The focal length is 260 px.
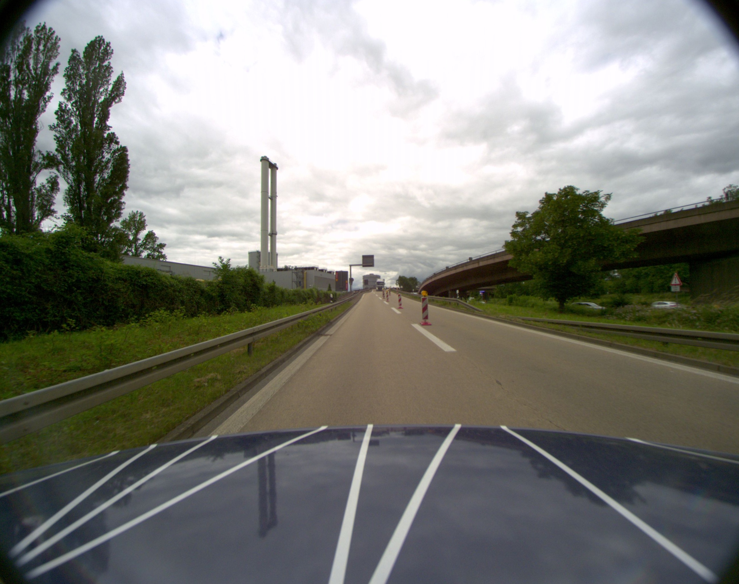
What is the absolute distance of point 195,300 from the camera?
13419 mm

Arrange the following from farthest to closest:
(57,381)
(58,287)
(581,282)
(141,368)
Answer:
(581,282)
(58,287)
(141,368)
(57,381)

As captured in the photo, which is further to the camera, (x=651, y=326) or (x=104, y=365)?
(x=651, y=326)

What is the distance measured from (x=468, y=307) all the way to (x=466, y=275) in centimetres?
3018

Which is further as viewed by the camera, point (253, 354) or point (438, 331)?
point (438, 331)

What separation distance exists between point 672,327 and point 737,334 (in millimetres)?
1472

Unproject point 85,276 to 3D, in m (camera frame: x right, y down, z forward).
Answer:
(-9.24, -0.60, 8.40)

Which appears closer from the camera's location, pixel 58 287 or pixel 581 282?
pixel 58 287

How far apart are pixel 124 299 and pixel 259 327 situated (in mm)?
4834

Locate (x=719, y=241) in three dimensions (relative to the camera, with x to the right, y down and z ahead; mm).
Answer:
(27340, -4139, 20363)

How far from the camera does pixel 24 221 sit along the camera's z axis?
30.2m

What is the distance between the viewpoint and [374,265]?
61.9m

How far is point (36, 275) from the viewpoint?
726cm

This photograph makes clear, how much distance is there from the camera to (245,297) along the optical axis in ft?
60.7

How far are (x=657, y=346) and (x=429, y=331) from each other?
6.19 meters

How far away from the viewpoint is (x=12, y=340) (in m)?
6.88

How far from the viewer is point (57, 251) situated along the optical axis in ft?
25.3

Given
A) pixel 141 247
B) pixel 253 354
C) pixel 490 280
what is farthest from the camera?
pixel 141 247

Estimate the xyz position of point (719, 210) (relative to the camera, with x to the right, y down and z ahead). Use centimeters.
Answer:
(2410, -583, 1795)

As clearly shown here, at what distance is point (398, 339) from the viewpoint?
8.99m

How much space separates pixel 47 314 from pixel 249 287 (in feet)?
35.0

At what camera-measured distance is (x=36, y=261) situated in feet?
24.1

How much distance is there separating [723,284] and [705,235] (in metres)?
4.18
